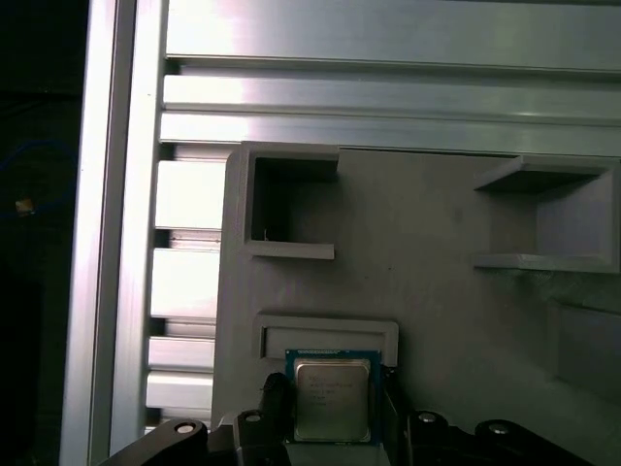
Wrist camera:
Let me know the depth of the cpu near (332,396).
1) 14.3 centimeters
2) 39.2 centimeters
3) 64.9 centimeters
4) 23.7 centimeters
1
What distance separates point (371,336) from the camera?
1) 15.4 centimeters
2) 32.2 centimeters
1
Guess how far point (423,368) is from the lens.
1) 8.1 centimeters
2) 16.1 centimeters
2
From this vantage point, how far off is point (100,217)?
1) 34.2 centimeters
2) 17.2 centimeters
2
